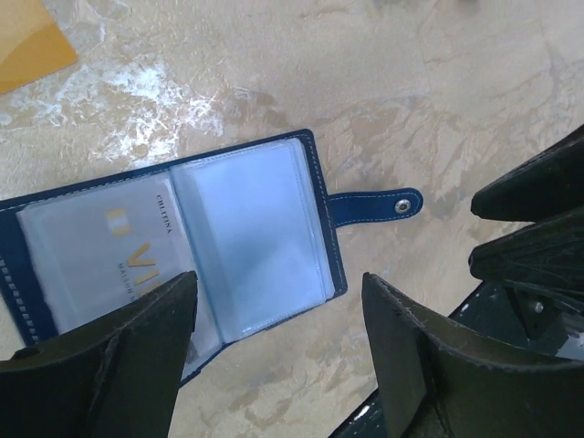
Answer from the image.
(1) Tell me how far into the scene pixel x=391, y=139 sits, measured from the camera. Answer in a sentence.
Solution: I'd estimate 235 mm.
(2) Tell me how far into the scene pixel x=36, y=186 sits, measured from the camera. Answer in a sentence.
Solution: I'd estimate 151 mm.
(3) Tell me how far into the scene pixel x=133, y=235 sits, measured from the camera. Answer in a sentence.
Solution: I'd estimate 156 mm.
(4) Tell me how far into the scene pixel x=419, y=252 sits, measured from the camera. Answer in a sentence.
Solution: I'd estimate 257 mm.
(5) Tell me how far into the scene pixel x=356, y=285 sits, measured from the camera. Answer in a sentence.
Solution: I'd estimate 234 mm.
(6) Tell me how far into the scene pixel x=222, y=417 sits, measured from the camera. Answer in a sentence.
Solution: I'd estimate 201 mm.
